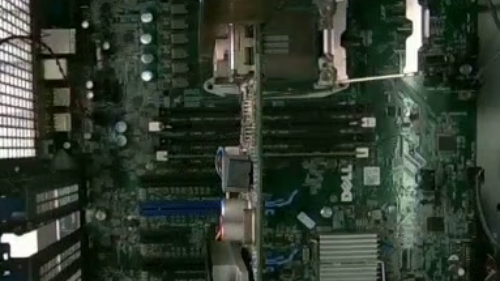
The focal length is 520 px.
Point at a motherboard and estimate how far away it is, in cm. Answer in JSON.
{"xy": [363, 175], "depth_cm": 36.9}
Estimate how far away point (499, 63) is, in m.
0.37
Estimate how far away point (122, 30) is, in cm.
37.1
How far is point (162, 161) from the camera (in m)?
0.37
